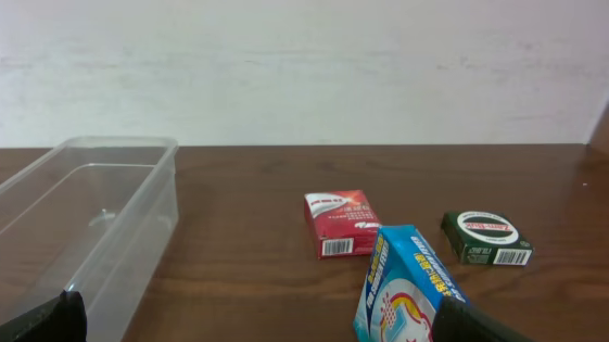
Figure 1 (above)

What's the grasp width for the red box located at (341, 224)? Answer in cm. To fit around the red box located at (341, 224), the fingers should spread 7.1 centimetres.
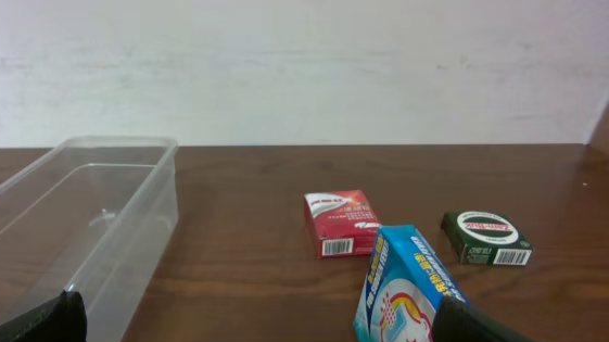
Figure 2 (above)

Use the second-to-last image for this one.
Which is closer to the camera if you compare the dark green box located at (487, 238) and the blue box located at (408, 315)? Measured from the camera, the closer of the dark green box located at (487, 238) and the blue box located at (408, 315) is the blue box.
